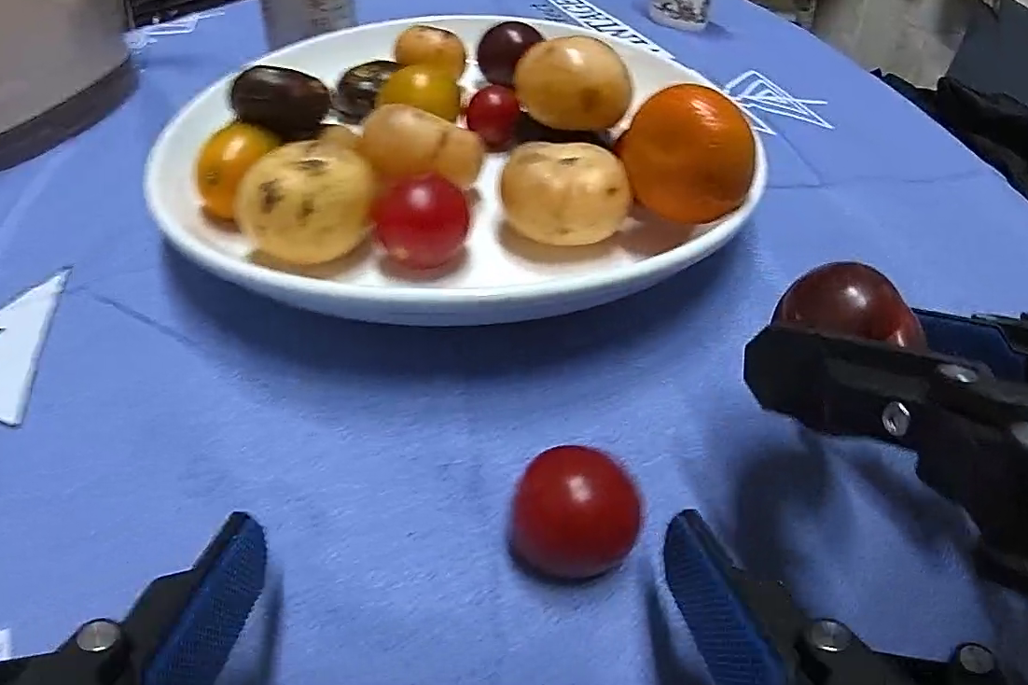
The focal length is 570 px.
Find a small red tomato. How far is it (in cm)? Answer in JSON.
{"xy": [574, 510], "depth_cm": 11.5}
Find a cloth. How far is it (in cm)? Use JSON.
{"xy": [371, 439], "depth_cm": 15.8}
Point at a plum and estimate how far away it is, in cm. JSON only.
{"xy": [842, 299], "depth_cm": 10.1}
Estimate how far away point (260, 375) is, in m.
0.174
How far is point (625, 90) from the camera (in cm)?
18.9
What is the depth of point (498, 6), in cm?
42.8
